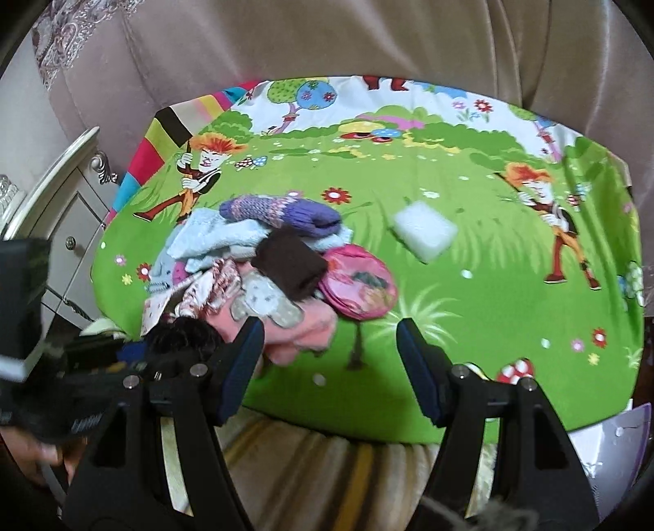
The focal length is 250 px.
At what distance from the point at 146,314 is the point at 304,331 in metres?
0.164

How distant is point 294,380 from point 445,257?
0.195 m

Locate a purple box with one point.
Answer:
(613, 441)

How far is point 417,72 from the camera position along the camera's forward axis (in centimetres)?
42.8

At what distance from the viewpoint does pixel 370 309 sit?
198 millimetres

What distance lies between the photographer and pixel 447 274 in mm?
238

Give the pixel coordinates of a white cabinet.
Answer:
(61, 213)

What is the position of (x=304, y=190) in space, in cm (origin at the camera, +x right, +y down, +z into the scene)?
(-3.5, -8.8, 34.1)

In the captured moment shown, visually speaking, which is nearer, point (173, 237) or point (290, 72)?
point (173, 237)

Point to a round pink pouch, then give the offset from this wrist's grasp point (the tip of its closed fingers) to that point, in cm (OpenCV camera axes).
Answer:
(360, 286), offset (2.4, -1.0, 7.6)

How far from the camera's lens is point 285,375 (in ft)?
0.656

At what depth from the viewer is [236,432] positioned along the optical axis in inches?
5.65

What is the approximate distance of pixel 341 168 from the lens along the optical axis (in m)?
0.363

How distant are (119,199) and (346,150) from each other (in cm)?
40.2

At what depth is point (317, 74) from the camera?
0.497 m

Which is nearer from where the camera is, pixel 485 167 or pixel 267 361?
pixel 267 361

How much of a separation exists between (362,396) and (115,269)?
36.5 centimetres

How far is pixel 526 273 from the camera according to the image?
8.75 inches

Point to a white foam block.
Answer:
[425,231]

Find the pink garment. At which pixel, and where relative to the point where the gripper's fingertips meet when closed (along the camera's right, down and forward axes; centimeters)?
(302, 331), offset (-2.1, 1.9, 4.7)

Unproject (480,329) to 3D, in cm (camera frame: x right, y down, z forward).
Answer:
(14.1, 7.1, 19.9)

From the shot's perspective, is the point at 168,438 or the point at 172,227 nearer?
the point at 168,438
